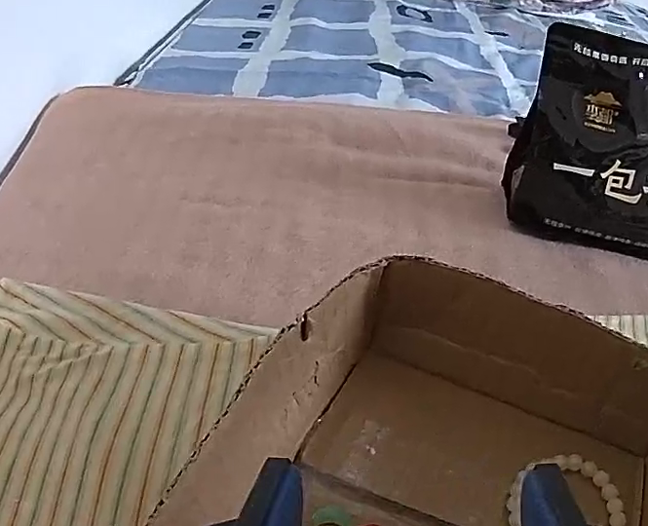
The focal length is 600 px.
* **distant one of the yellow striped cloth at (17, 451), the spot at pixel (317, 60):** the spot at pixel (317, 60)
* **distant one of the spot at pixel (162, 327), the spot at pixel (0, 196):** the spot at pixel (0, 196)
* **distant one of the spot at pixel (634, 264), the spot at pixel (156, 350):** the spot at pixel (634, 264)
